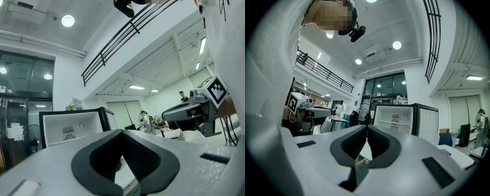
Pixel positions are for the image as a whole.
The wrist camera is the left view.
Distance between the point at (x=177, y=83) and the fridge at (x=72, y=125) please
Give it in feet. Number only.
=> 21.7
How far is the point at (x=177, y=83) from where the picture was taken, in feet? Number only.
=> 18.1
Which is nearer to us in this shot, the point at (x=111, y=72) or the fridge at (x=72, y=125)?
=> fridge at (x=72, y=125)
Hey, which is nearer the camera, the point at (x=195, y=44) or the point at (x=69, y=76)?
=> point at (x=195, y=44)
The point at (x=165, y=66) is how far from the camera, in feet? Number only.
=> 11.1
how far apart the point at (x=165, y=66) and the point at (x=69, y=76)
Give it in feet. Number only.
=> 14.0
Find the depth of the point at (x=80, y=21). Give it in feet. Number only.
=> 9.3
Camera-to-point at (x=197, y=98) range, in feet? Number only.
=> 0.7
